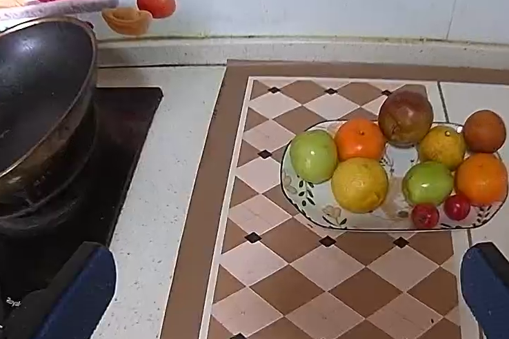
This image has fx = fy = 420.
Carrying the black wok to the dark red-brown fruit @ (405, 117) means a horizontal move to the right in the frame.
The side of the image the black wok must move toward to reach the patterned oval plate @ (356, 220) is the right.
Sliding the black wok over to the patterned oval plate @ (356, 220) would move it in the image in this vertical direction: down.
